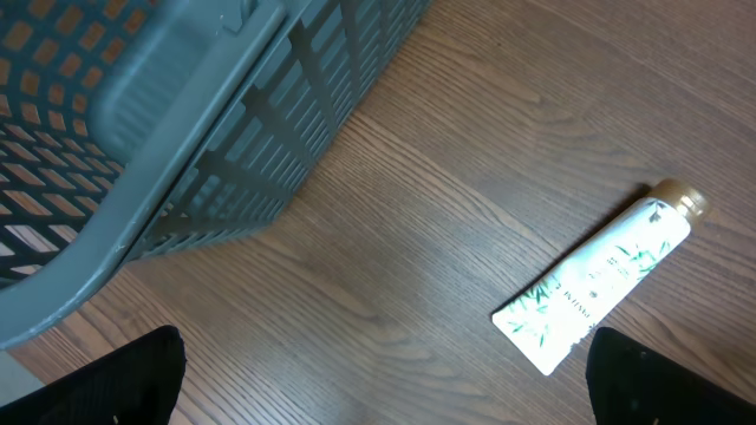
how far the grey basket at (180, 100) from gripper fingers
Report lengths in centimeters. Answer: About 11.3 centimeters.
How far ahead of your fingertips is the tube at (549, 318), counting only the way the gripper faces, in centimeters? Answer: About 20.9 centimeters.
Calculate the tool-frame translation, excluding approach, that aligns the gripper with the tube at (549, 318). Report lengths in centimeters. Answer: Right 16.0 centimeters, down 17.4 centimeters.
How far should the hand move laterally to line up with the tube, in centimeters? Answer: Right 16.0 centimeters.
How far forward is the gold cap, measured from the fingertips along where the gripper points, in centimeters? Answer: About 24.9 centimeters.
